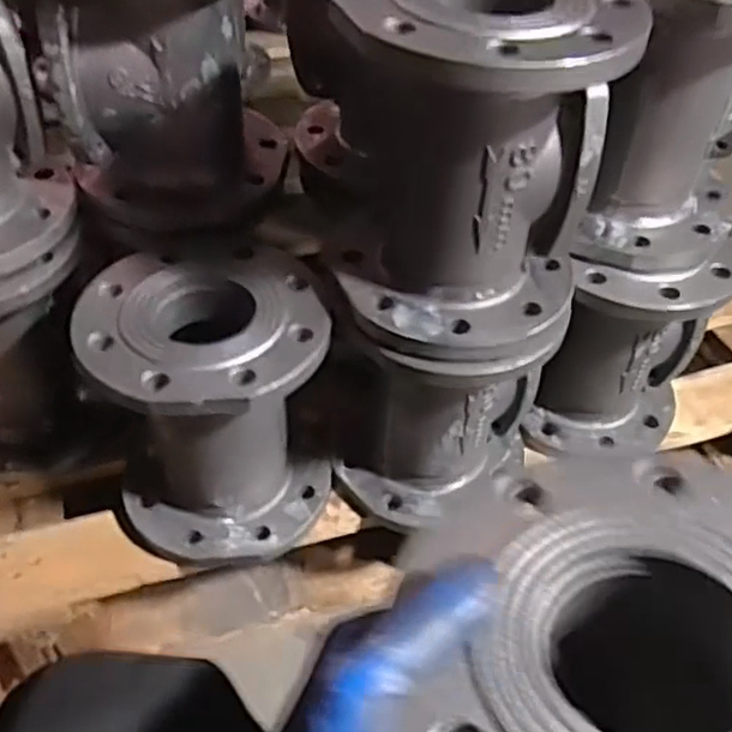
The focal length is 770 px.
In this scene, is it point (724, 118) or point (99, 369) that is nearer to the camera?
point (99, 369)

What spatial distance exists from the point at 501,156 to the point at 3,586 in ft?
1.801

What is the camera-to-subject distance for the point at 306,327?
597mm

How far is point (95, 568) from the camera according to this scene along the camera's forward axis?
69.5cm

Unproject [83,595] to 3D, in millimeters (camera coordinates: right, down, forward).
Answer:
(-252, 205, 682)

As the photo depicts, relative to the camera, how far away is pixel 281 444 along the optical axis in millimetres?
699

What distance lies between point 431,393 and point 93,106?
352 millimetres

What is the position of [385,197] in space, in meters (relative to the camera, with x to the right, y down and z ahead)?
(0.016, -0.135, 0.625)

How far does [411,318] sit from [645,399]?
390 mm

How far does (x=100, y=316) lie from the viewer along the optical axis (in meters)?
0.594

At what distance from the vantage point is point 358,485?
74.7 cm

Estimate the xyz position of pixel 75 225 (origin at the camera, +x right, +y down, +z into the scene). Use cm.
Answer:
(-24.8, -12.0, 66.6)

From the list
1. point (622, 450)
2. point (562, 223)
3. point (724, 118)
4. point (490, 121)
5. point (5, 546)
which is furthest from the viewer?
point (622, 450)

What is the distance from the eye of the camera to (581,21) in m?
0.461

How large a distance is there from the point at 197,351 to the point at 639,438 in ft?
1.601

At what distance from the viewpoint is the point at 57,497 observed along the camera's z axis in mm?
770

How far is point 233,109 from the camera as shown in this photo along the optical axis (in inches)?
26.34

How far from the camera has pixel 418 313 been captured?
578 millimetres

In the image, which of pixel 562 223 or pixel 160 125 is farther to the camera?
pixel 160 125

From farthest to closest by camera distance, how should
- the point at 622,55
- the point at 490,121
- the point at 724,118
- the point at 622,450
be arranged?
the point at 622,450 > the point at 724,118 > the point at 490,121 > the point at 622,55

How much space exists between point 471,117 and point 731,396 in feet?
1.904

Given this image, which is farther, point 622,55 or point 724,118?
point 724,118

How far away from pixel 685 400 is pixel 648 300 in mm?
268
